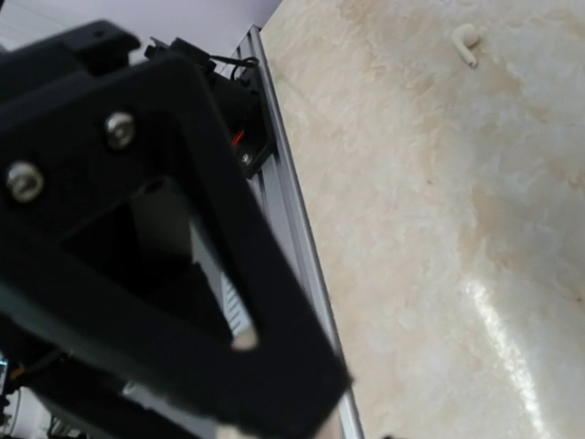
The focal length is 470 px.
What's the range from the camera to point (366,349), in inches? 11.2
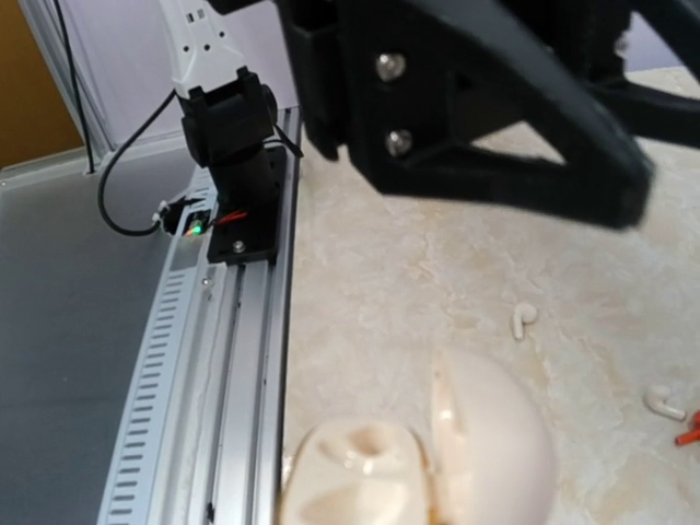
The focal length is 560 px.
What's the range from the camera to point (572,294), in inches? 16.7
